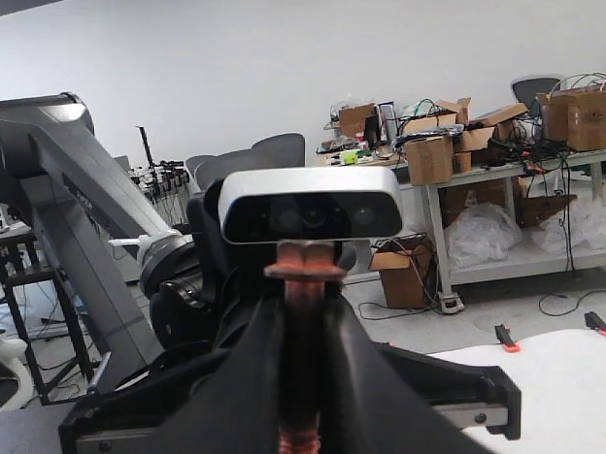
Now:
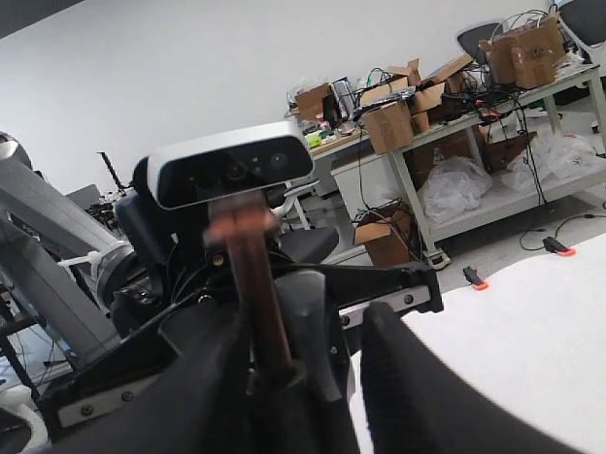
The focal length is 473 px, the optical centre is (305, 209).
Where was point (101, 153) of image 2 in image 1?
[140, 128]
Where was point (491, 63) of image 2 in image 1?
[545, 117]
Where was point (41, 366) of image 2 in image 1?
[39, 321]
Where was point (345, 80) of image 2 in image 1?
[391, 104]
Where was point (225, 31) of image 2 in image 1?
[285, 34]
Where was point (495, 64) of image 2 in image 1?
[549, 119]
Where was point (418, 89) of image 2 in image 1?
[466, 129]
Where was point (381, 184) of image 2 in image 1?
[408, 215]
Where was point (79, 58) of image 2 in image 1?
[139, 32]
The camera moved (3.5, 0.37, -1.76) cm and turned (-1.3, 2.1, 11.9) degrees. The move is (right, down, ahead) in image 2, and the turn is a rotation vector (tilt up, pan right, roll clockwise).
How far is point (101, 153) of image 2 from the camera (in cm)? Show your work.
In image 1: (140, 128)
Lens distortion: small
Corrected for the turn = (140, 128) rotated by (1.3, -2.1, -11.9) degrees = (105, 154)
Shift in x = 105 - 101 = 4 px, too small to triangulate
Depth ≈ 355.4 cm
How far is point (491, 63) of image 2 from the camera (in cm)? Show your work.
In image 1: (545, 117)
Lens distortion: small
Corrected for the turn = (545, 117) rotated by (1.3, -2.1, -11.9) degrees = (500, 62)
Shift in x = 500 - 491 = 9 px, too small to triangulate
Depth ≈ 217.8 cm
